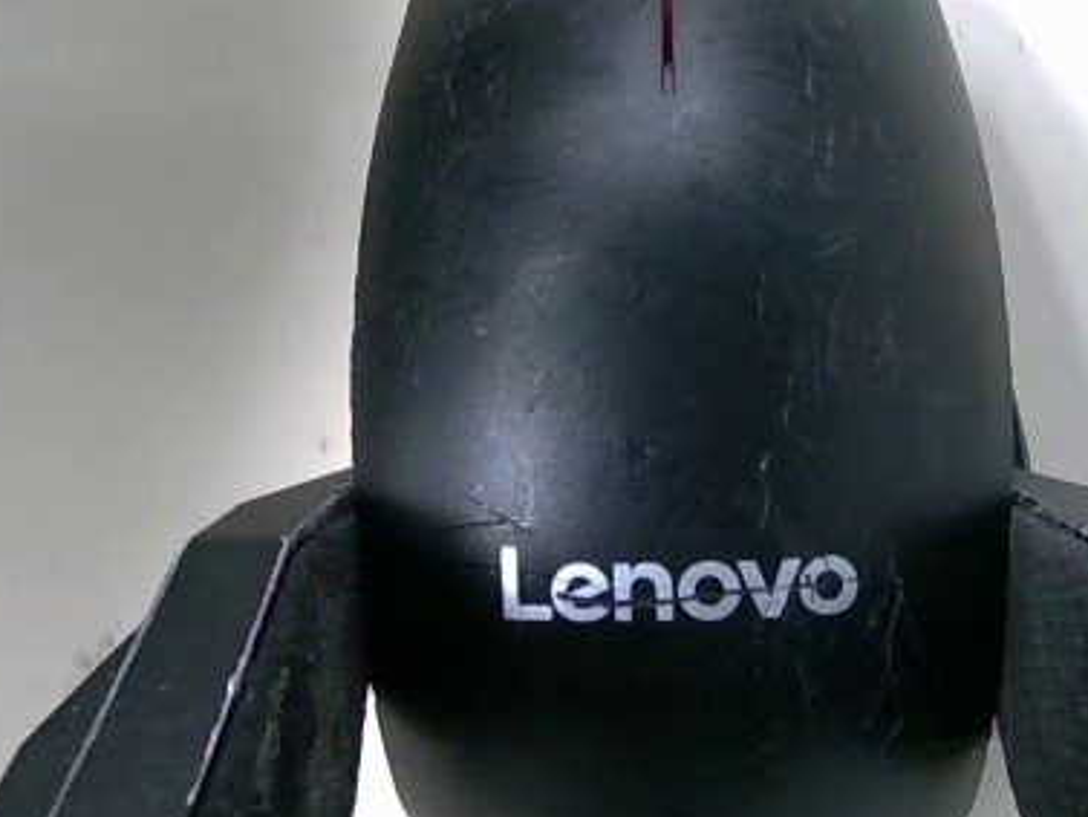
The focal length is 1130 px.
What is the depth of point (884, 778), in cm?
8.2
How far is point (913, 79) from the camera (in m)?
0.100
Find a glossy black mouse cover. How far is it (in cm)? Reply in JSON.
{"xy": [682, 376], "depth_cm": 8.2}
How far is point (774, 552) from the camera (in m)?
0.080
